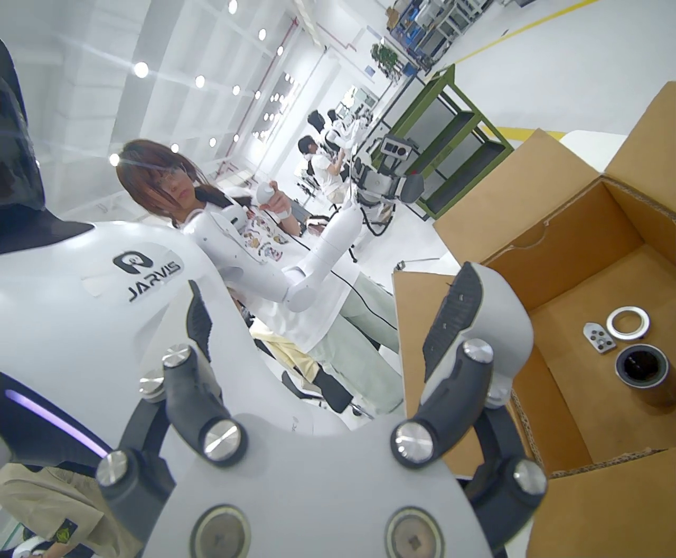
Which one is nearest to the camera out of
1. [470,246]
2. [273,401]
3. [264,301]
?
[273,401]

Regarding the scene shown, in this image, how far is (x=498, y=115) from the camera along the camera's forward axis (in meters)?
2.13

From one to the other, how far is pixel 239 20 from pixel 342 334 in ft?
20.77

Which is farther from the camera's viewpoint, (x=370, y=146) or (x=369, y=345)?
(x=370, y=146)

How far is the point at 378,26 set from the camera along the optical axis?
4.84 m

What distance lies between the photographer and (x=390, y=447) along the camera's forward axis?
56 millimetres

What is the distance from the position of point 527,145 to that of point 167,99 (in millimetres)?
5698

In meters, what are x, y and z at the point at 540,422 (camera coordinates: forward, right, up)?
(0.268, 0.249, -0.178)

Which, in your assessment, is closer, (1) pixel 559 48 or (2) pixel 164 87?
(1) pixel 559 48

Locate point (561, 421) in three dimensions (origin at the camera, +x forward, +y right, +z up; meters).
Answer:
(0.296, 0.307, -0.199)

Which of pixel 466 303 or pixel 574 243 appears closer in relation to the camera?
pixel 466 303

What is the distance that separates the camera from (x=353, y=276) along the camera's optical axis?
3.052ft

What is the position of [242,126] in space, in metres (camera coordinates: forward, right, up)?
(6.271, -2.127, 3.602)

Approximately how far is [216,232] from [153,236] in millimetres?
181

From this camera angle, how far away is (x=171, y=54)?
380.7cm

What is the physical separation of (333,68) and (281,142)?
2070 millimetres

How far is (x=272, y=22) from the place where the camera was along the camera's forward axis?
5.12m

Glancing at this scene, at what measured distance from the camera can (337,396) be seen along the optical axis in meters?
1.12

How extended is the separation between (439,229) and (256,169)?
673.9 cm

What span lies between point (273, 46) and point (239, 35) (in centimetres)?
125.3

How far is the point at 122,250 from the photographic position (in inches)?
10.35

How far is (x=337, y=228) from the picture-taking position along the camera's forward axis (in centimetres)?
64.7

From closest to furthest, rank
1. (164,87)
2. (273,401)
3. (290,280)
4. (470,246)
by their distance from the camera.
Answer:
(273,401) < (470,246) < (290,280) < (164,87)
